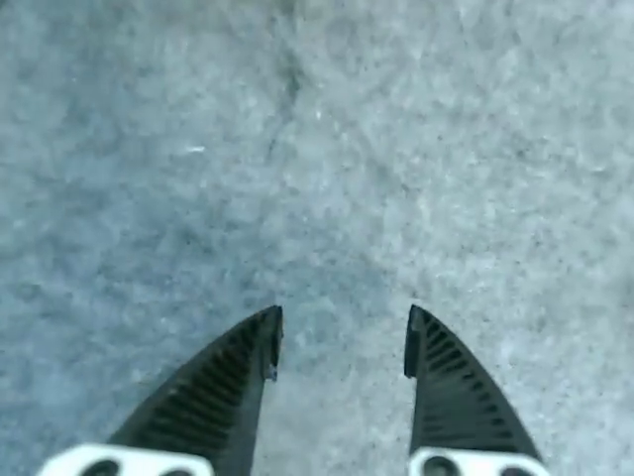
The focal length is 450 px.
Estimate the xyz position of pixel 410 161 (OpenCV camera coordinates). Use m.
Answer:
(0.026, -0.024, 0.141)

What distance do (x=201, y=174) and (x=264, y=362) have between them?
5.8 centimetres

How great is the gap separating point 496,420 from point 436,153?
8.4 centimetres

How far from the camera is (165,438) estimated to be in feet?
0.264

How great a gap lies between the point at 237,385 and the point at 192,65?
0.094 meters

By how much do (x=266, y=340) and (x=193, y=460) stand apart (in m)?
0.037

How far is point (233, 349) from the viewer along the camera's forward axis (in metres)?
0.105

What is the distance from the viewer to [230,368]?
0.100m

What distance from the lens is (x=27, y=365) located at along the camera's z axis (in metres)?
0.120

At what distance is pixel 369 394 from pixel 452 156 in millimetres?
78

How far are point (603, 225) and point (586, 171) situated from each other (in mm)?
19

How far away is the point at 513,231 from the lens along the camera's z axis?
0.144 metres

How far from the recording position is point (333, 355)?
0.436 ft

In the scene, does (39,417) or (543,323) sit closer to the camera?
(39,417)

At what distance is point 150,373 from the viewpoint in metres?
0.125

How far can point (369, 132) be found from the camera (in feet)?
0.458

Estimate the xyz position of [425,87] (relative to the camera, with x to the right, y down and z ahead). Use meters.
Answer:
(0.031, -0.048, 0.144)

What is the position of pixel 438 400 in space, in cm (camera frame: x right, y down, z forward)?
(2.2, 3.3, 9.2)

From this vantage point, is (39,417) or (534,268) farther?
(534,268)

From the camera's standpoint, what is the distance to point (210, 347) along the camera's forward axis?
104 mm

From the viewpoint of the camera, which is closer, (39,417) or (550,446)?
(39,417)
